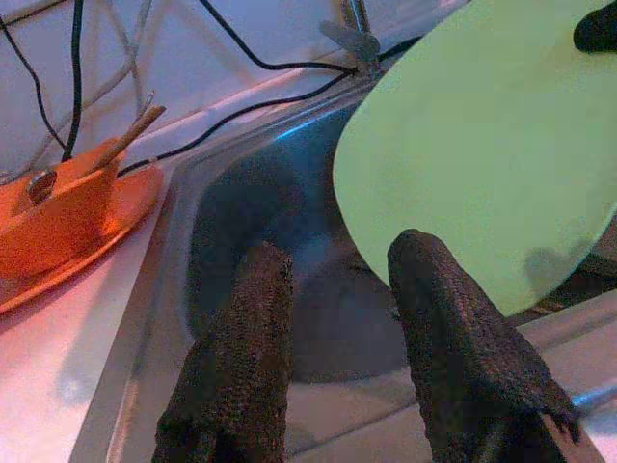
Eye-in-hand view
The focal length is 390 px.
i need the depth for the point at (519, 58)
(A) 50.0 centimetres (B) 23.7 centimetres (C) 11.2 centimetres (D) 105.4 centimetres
B

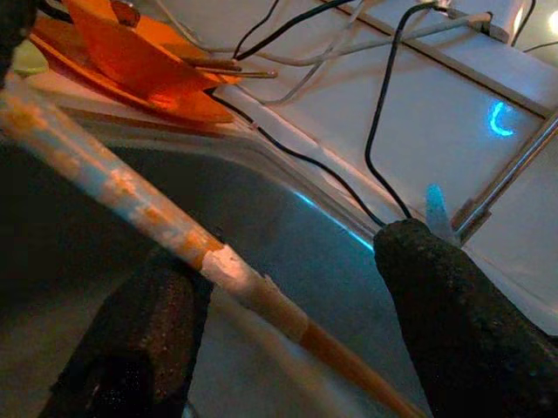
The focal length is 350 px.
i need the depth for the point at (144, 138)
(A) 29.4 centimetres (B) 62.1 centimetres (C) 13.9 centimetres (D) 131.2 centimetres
A

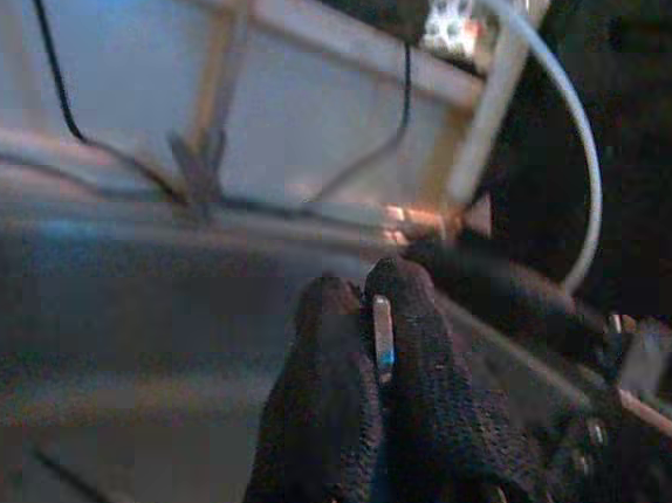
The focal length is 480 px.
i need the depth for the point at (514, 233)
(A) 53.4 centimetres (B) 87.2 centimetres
A

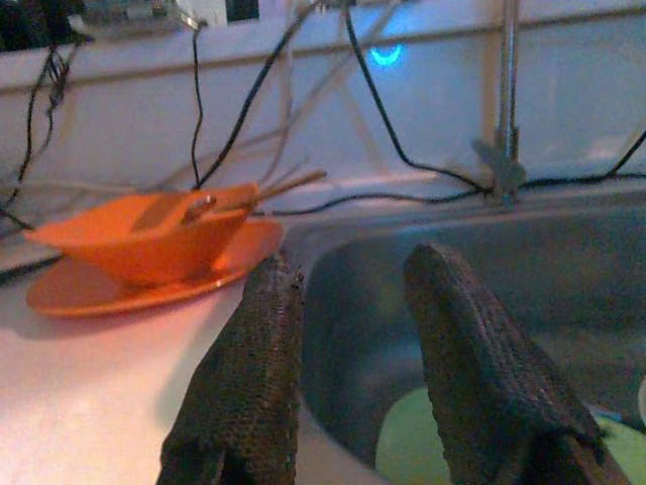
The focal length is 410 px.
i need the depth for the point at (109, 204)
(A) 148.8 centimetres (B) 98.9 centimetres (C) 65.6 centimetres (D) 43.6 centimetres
D

